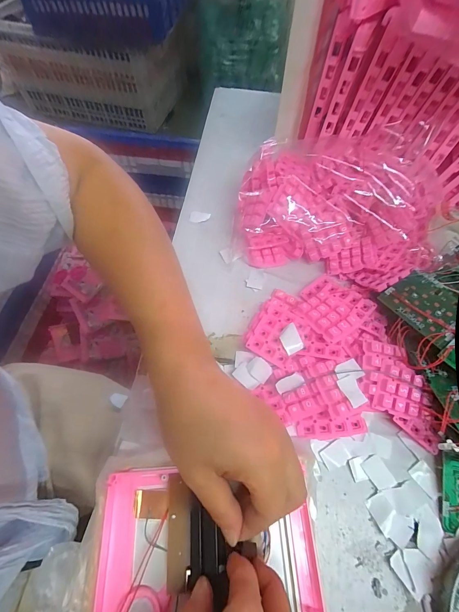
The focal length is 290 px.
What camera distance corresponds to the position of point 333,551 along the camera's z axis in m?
0.25

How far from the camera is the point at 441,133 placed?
364 mm

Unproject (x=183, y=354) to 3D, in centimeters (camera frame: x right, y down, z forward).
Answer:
(-3.2, 3.4, 20.0)

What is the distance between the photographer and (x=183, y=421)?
183 mm

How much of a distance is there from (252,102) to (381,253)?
44.8 centimetres

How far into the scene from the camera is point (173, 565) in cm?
21.6

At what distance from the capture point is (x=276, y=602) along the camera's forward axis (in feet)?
0.56

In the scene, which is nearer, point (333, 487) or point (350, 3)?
point (333, 487)

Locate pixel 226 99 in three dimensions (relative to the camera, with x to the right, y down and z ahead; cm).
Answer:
(-0.6, -43.4, 60.8)

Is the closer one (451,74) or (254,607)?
(254,607)

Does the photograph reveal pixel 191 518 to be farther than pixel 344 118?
No

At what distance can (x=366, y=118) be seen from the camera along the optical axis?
1.265 ft

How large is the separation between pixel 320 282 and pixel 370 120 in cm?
22.9

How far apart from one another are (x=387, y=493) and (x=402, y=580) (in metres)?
0.06

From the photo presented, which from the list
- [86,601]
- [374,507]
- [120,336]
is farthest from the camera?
[120,336]

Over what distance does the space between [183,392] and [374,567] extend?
23.9 cm

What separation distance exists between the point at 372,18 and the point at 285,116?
0.524ft

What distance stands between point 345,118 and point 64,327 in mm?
964

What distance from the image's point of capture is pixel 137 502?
0.24 metres

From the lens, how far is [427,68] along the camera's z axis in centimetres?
33.0

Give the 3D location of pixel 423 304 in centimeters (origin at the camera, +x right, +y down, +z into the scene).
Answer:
(21.0, -0.2, 31.3)

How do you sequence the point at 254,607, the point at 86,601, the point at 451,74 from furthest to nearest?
the point at 451,74
the point at 86,601
the point at 254,607

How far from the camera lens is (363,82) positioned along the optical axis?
359mm
